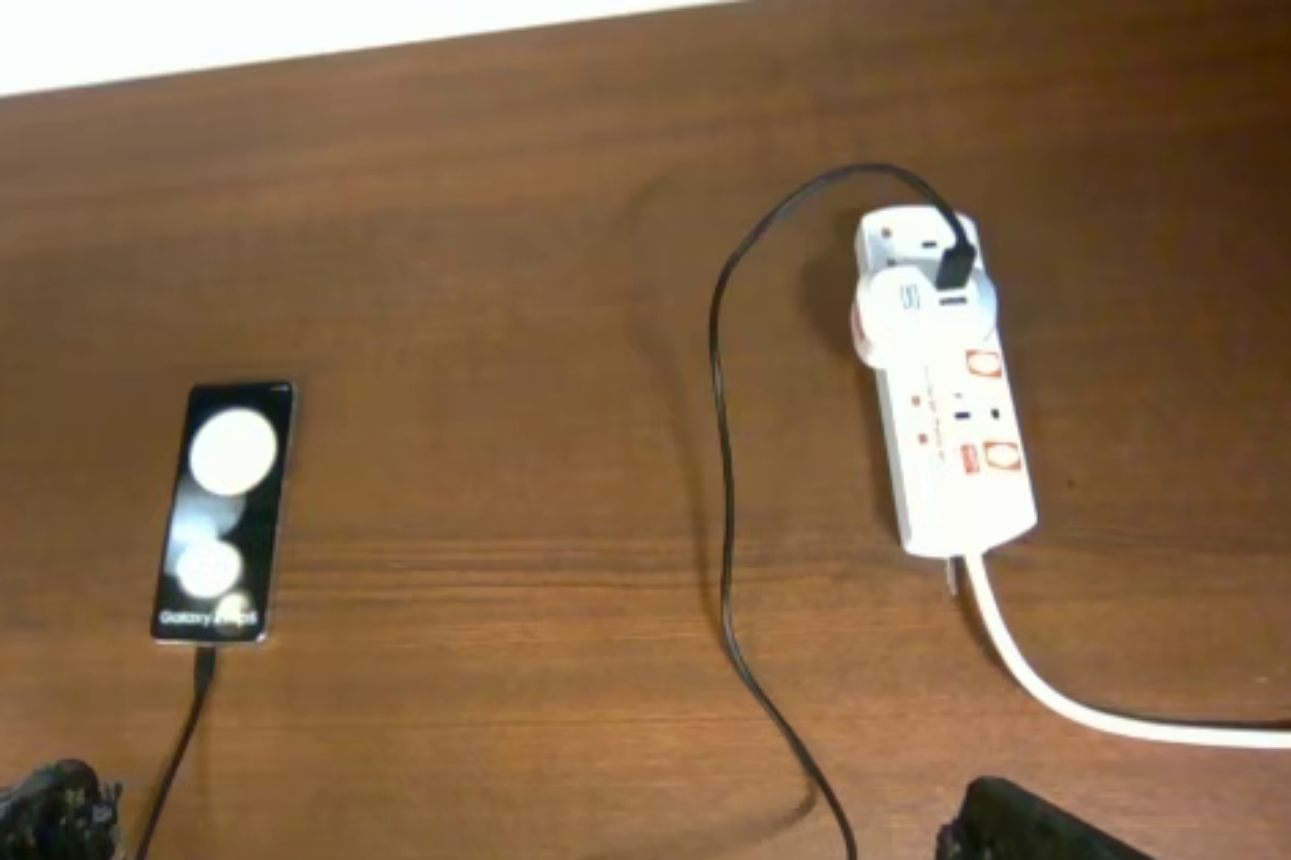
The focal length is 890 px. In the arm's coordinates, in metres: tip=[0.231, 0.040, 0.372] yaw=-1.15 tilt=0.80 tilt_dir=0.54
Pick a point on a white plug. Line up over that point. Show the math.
White plug: at (921, 326)
Spot straight below the gripper: (632, 828)
Gap right in the image: about 0.160 m
Gap up in the image: about 0.246 m
Image right, in the arm's axes = (cos(yaw), sin(yaw)) = (cos(-1.15), sin(-1.15)) = (0.408, -0.913)
Image up, in the arm's axes = (-sin(yaw), cos(yaw)) = (0.913, 0.408)
Move = gap right * image right + gap up * image up = 0.160 * (0.408, -0.913) + 0.246 * (0.913, 0.408) = (0.290, -0.046) m
Goal = tip + move = (0.231, 0.040) + (0.290, -0.046) = (0.521, -0.006) m
Distance to move = sqrt(0.290^2 + (-0.046)^2) = 0.294 m
Lined up to begin with (within 0.02 m)? 0.294 >= 0.02, so no
